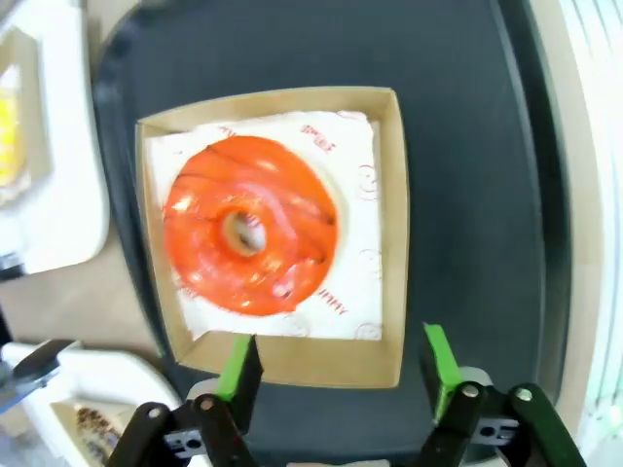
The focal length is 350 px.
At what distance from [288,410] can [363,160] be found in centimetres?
17.4

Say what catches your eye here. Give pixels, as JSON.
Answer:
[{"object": "boxed red donut", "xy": [250, 227]}]

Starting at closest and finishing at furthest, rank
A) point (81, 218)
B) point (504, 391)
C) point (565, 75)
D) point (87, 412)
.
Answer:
point (565, 75), point (504, 391), point (81, 218), point (87, 412)

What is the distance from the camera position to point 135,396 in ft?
0.851

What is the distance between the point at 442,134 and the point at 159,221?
159 mm

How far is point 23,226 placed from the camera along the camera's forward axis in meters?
0.254

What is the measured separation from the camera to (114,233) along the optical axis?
231 mm

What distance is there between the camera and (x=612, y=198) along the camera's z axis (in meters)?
0.148

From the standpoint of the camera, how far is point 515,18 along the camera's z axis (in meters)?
0.137

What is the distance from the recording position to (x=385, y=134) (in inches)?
6.22

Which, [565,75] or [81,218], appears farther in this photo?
[81,218]

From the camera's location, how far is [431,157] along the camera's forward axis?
6.72 inches

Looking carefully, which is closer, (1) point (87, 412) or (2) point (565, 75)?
(2) point (565, 75)

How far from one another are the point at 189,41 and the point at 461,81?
0.159 m

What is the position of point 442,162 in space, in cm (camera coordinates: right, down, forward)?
(6.7, -3.9, 17.0)

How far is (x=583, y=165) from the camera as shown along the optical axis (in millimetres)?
149

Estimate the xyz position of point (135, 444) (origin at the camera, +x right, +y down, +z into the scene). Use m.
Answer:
(-0.051, 0.059, 0.081)

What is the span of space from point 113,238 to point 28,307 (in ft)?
0.623
